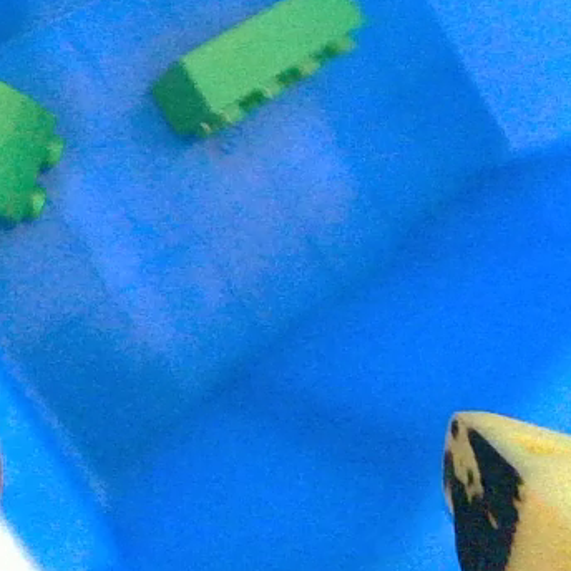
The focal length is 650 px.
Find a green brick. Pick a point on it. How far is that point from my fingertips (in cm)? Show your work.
Where the fingertips would meet: at (221, 448), depth ≈ 9.3 cm
Green brick: at (209, 88), depth ≈ 18.5 cm
Forward = object depth − fingertip depth = 18.5 − 9.3 = 9.2 cm
Right of the fingertips ≈ -0.2 cm
Down from the fingertips ≈ -6.7 cm
Straight-line distance = √(forward² + right² + down²) = √(9.2² + (-0.2)² + (-6.7)²) = 11.4 cm
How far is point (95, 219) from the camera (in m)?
0.202
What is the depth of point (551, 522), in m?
0.065
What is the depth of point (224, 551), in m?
0.126
